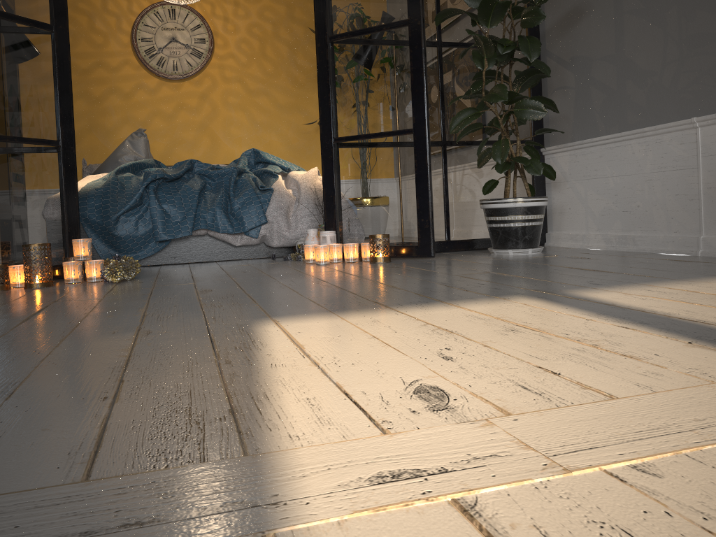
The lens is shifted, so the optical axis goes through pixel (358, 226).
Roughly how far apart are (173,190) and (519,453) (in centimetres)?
333

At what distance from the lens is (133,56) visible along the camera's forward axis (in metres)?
5.64

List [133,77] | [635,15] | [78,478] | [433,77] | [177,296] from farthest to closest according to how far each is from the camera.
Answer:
[133,77], [433,77], [635,15], [177,296], [78,478]

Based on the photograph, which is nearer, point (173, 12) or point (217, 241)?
point (217, 241)

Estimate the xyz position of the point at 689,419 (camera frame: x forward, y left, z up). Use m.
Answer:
(0.70, -0.37, -0.22)

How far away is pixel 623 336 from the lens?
45.3 inches

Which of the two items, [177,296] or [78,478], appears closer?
[78,478]

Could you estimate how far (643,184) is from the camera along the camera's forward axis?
9.89 ft

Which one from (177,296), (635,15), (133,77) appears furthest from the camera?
(133,77)

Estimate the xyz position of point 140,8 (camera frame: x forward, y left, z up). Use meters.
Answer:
(5.65, 1.99, 1.99)

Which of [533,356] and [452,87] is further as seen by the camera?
[452,87]

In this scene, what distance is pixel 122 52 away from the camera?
561 cm

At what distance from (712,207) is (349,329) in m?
2.02

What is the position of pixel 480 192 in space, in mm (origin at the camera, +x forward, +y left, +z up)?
(3696, -733, 201)

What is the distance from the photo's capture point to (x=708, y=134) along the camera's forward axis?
8.64ft

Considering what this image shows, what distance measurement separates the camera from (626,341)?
1110 mm

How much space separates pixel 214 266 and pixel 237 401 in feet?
8.63

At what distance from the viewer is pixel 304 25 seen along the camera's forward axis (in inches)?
240

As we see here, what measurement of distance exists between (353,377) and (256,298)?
41.0 inches

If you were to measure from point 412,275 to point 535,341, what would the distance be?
1283 millimetres

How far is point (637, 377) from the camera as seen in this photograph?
2.89 ft

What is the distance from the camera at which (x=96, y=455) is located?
70 cm

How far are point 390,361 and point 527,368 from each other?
0.22m
